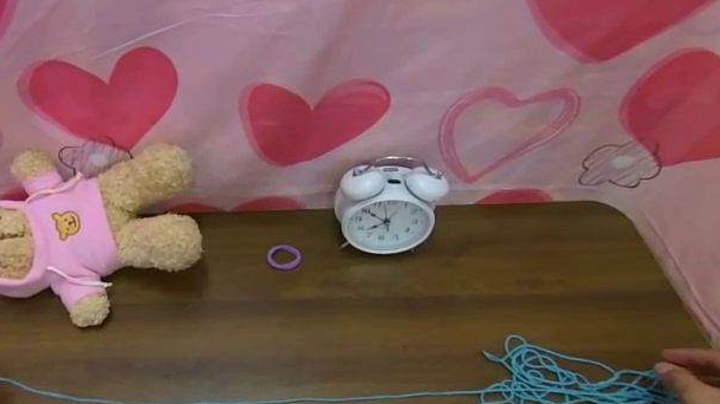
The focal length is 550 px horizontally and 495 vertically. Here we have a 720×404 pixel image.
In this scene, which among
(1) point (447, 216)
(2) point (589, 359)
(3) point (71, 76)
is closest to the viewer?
(3) point (71, 76)

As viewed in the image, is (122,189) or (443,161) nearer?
(122,189)

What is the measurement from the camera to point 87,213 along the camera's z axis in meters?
0.567

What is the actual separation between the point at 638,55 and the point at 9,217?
66.2 cm

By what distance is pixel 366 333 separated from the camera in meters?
0.621

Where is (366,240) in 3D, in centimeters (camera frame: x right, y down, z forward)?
(0.7, 5.1, 67.3)

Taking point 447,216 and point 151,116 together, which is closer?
point 151,116

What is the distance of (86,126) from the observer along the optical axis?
1.834 feet

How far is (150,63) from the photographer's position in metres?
0.514

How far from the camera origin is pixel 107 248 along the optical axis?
1.834 feet

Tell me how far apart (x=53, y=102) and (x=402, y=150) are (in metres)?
0.384

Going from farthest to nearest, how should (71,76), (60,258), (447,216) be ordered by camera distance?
1. (447,216)
2. (60,258)
3. (71,76)

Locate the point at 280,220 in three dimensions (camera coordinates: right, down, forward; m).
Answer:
(-0.104, 0.026, 0.728)

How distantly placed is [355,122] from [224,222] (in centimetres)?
23.4

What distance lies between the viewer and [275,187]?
0.670 m

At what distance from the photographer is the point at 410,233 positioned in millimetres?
678

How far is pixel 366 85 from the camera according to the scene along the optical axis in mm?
566

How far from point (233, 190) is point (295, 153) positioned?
0.331 feet

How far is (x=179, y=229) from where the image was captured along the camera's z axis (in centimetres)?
54.0

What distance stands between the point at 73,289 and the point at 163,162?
0.191 metres

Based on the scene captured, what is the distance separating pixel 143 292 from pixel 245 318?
0.427 feet

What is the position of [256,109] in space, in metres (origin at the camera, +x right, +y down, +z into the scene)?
(-0.104, -0.105, 0.558)
